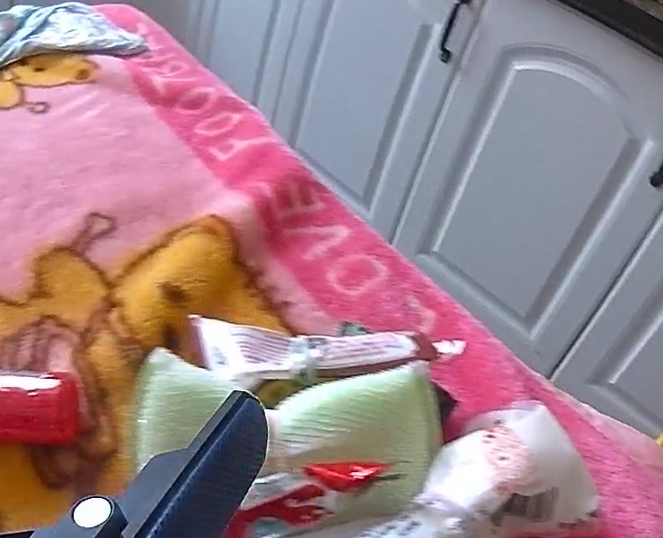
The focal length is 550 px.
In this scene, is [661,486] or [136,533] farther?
[661,486]

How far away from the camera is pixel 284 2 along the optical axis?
1.07 metres

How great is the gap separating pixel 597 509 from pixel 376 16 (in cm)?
89.8

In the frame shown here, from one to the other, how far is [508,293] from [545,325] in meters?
0.09

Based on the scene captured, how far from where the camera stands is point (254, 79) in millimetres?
1226

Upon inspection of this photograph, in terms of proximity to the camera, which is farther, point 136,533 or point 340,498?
point 340,498

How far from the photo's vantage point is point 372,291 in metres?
0.35

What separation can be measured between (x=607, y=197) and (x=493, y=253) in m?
0.24

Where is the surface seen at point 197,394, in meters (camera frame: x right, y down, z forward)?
(-0.055, 0.048, 0.208)

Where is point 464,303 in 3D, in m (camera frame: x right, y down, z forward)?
(0.247, 0.065, 0.998)

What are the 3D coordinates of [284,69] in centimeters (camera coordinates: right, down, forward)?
(-11.8, -42.4, 113.7)

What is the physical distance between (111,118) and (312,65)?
0.71m

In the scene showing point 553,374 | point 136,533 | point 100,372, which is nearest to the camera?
point 136,533

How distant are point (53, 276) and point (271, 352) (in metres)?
0.15

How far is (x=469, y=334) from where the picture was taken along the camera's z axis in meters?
0.33

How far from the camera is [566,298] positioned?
83.3cm

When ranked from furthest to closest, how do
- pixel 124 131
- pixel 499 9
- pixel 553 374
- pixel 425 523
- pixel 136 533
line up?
pixel 553 374
pixel 499 9
pixel 124 131
pixel 425 523
pixel 136 533

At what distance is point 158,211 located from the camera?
359mm

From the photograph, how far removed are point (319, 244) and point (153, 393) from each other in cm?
18.8

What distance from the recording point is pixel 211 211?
1.174ft

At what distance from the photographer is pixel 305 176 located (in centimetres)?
41.2

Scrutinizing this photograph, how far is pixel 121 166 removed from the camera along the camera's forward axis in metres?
0.39
